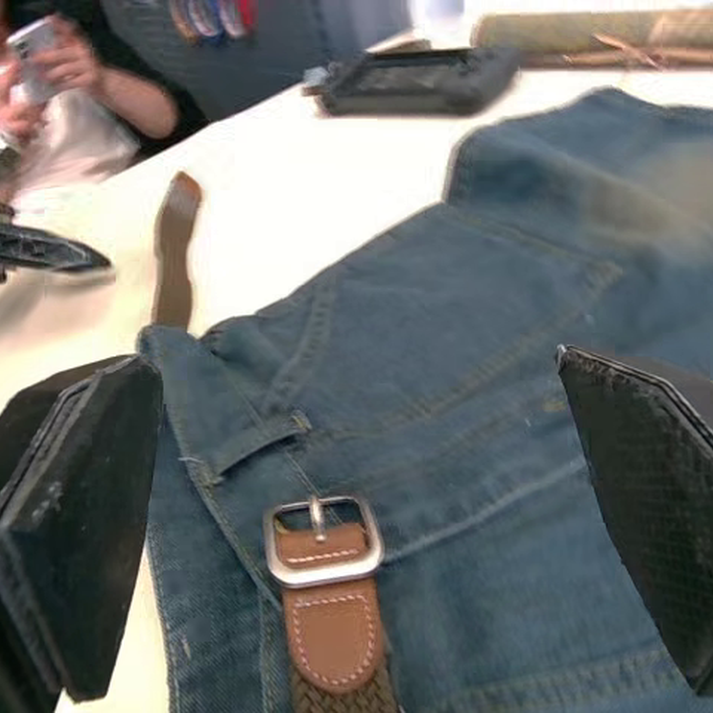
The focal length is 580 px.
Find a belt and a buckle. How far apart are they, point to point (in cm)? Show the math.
Belt: at (324, 565), depth ~ 20.3 cm
Buckle: at (294, 578), depth ~ 20.0 cm
Offset across the image ~ 1.1 cm
Depth offset = 20.3 - 20.0 = 0.3 cm
Distance = sqrt(offset across the image**2 + depth offset**2) = sqrt(1.1**2 + 0.3**2) = 1.1 cm
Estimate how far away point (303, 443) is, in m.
0.264
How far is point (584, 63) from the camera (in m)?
0.537
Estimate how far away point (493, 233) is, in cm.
36.0
